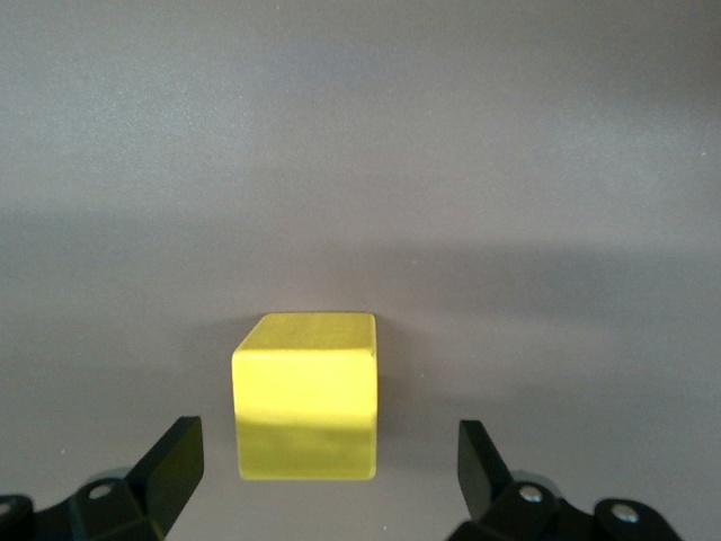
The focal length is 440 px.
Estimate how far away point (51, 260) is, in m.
0.188
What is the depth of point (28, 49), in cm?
17.3
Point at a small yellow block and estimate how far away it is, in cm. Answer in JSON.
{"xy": [304, 366], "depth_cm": 14.9}
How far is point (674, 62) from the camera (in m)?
0.172
